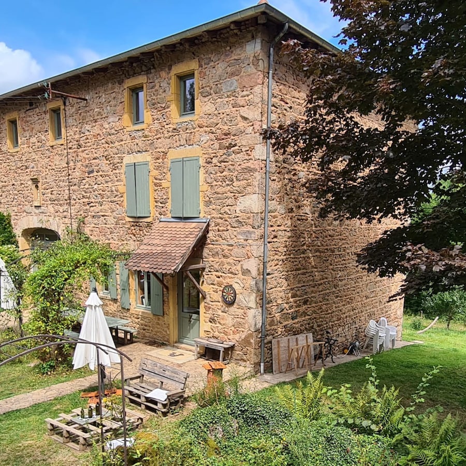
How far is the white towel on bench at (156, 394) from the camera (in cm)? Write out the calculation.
Opposite edges: (146, 394), (166, 400)
Real size ≈ 32.4 cm
Size in the image = √((166 − 146)² + (400 − 394)²) = 21 px
Focal length ≈ 390 px
Depth = focal length × real size ÷ size in the image = 390 × 32.4 ÷ 21 = 601.7 cm
